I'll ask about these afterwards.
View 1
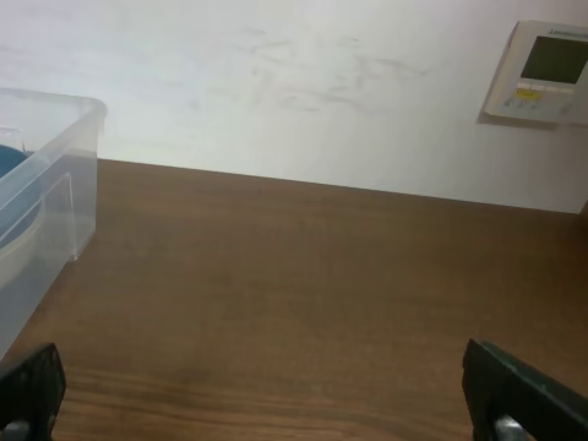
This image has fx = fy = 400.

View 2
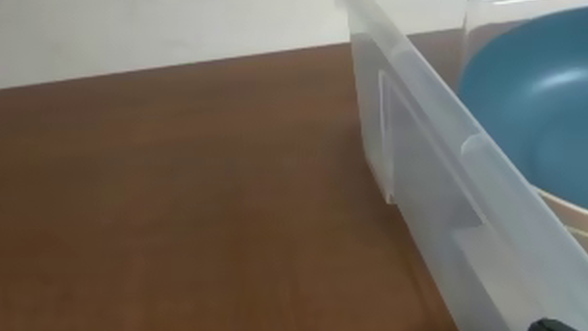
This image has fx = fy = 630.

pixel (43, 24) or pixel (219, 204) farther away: Pixel (43, 24).
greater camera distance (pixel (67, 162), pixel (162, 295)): Pixel (67, 162).
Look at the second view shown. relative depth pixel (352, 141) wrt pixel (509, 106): 3.0 inches.
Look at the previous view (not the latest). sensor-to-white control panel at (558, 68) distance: 22.8 inches.
